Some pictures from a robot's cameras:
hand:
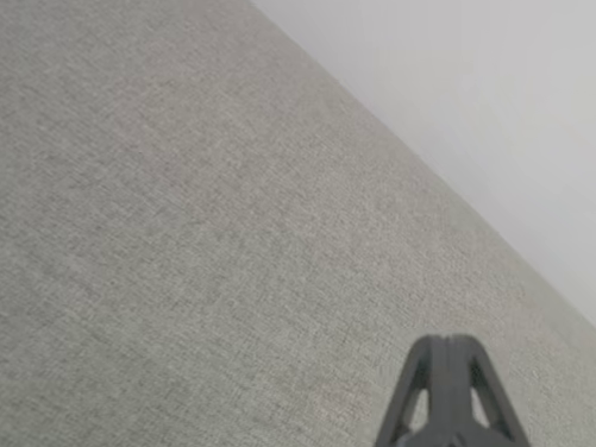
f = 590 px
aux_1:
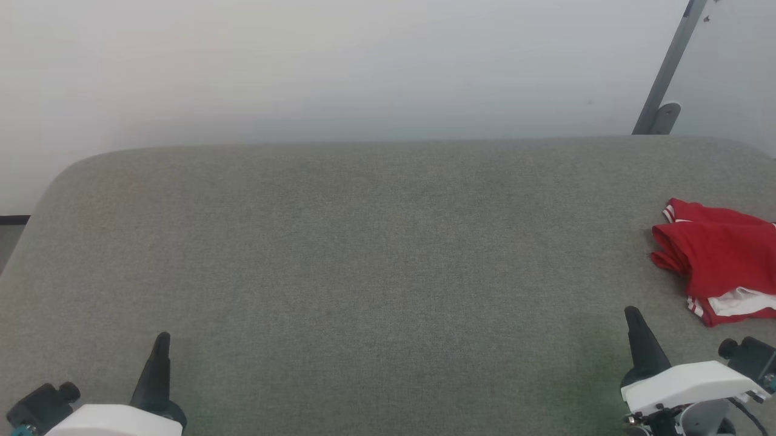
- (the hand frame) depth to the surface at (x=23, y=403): 178mm.
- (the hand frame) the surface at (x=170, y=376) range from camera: 204mm.
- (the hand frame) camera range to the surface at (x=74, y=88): 264mm.
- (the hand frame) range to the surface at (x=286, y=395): 220mm.
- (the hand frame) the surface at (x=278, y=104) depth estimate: 344mm.
